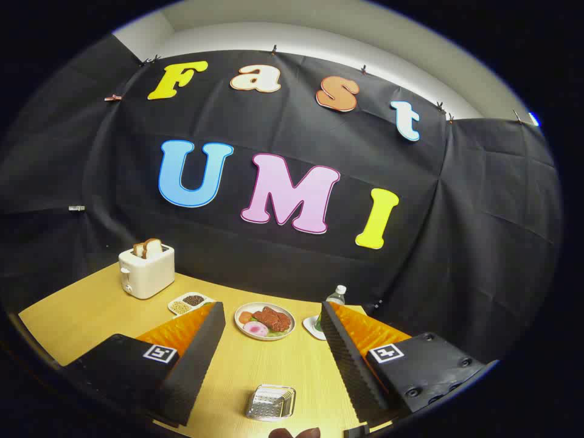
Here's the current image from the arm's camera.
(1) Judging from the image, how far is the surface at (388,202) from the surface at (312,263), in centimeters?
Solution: 48.0 cm.
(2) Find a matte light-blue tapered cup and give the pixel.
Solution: I'd need a view that shows the matte light-blue tapered cup, and this one doesn't.
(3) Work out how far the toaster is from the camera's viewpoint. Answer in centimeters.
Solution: 50.3 cm.
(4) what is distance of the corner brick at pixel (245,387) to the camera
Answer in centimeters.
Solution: This photo doesn't show any corner brick.
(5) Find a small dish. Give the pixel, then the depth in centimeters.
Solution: (190,302), 56.5 cm
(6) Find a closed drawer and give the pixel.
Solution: The camera can't see the closed drawer from here.
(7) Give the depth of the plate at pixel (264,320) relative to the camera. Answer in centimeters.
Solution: 54.5 cm.
